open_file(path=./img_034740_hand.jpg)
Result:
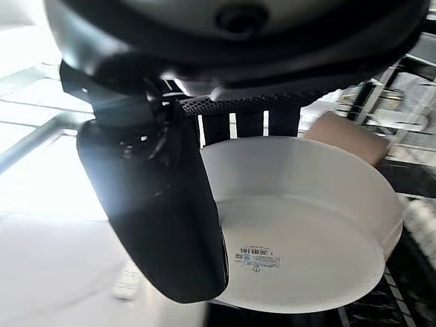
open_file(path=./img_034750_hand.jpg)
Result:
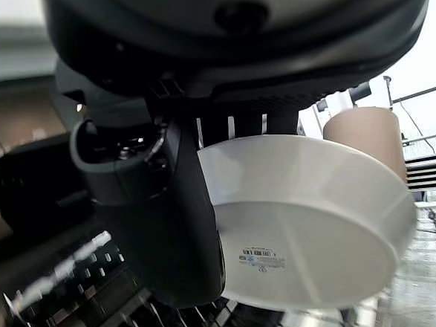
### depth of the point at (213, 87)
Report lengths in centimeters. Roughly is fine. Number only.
6

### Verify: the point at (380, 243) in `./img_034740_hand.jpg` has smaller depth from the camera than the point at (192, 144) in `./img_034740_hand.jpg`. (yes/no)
No.

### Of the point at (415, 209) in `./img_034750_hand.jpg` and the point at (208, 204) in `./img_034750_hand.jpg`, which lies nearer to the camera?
point at (208, 204) in `./img_034750_hand.jpg`

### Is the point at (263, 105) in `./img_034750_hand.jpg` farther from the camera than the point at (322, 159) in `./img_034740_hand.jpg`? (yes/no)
No.

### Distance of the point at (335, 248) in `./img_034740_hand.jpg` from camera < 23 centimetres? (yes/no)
Yes.

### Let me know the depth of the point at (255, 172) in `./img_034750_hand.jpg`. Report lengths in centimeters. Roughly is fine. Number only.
10

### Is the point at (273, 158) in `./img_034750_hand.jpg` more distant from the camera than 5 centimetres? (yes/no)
Yes.

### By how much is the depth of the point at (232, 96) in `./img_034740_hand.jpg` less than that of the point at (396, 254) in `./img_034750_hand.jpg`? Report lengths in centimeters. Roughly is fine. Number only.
4

